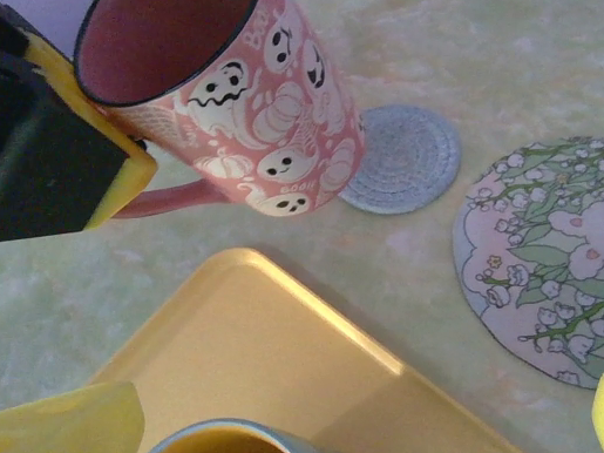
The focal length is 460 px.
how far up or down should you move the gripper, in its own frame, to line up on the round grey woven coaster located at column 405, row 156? Down: 32mm
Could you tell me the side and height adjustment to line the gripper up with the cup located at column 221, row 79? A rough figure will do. Left: 49mm, up: 51mm
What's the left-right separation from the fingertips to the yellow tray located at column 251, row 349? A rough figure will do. Left: 73mm
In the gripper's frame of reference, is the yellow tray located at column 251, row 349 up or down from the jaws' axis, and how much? Down: 131mm
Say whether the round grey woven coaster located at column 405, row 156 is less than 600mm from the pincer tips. Yes
